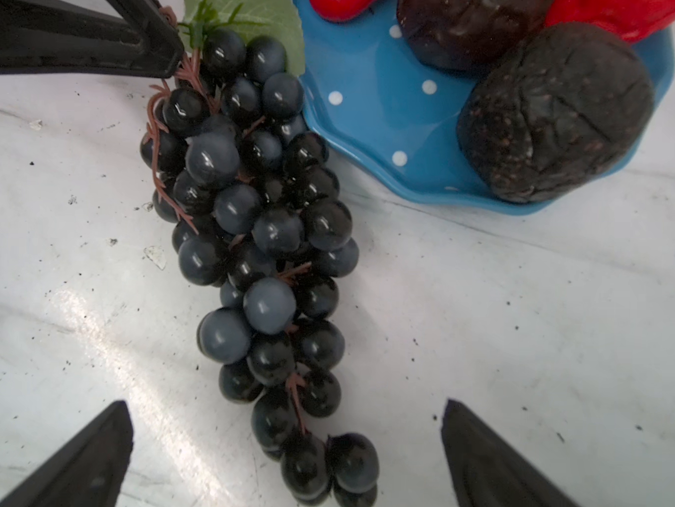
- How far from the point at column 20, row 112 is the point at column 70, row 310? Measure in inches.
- Roughly 4.1 in
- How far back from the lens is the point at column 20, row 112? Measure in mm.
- Roughly 149 mm
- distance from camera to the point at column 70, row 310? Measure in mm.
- Roughly 142 mm
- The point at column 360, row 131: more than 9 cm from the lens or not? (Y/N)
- Y
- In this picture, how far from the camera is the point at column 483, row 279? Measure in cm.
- Roughly 17.7 cm
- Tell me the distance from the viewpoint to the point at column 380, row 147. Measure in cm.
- Roughly 16.9 cm
